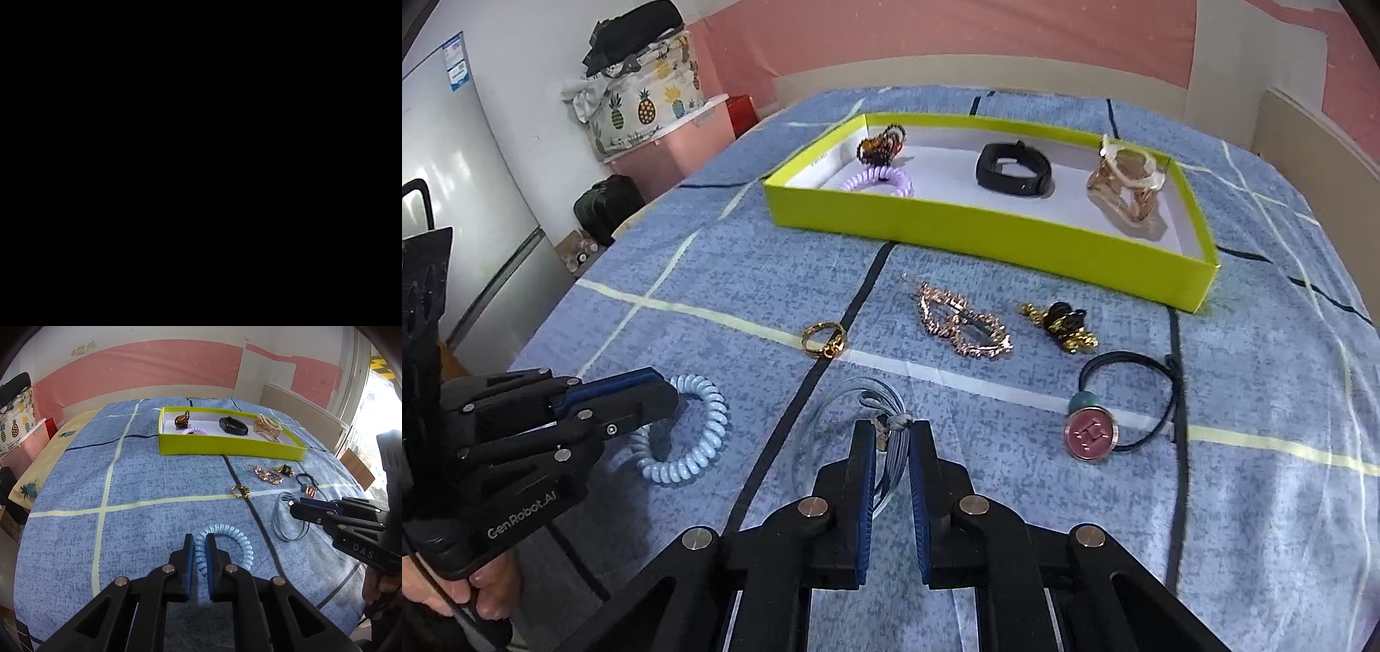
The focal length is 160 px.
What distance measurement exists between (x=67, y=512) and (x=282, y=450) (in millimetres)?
332

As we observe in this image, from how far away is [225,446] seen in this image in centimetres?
21.5

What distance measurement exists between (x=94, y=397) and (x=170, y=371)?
0.733 m

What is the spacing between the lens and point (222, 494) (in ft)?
0.574

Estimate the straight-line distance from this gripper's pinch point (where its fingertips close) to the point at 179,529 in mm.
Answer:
21

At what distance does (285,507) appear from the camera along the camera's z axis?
0.563 feet

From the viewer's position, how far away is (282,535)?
0.143 metres

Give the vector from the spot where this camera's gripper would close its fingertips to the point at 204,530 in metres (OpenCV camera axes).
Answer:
(0.006, -0.006, 0.008)

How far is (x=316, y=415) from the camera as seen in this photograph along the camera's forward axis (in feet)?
2.289

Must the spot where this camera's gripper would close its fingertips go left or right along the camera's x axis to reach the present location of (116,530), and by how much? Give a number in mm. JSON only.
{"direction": "left", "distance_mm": 77}

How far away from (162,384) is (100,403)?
60.5 cm

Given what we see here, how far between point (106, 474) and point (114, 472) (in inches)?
0.44

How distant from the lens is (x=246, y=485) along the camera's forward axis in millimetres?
189

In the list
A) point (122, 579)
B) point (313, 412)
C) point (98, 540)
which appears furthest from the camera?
point (313, 412)

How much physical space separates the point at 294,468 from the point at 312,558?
0.171 meters

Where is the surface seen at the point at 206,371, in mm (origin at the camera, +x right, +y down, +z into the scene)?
(61, -1109, 1019)

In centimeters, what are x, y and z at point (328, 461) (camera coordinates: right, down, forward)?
(35.2, -9.9, 29.9)

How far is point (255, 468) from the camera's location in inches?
8.17

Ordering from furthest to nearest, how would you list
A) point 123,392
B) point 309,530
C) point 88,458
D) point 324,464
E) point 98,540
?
point 123,392
point 324,464
point 88,458
point 309,530
point 98,540

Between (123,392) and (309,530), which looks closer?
(309,530)

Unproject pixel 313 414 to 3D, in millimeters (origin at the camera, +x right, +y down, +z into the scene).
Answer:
(778, -572, 718)

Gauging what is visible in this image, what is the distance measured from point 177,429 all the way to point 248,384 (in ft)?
4.554

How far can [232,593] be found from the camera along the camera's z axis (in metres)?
0.060

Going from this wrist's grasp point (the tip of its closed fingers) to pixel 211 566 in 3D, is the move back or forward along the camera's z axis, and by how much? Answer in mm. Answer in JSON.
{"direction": "back", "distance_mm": 53}

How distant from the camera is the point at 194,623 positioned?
0.276ft

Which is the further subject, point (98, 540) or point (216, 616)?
point (98, 540)

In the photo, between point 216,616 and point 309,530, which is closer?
point 216,616
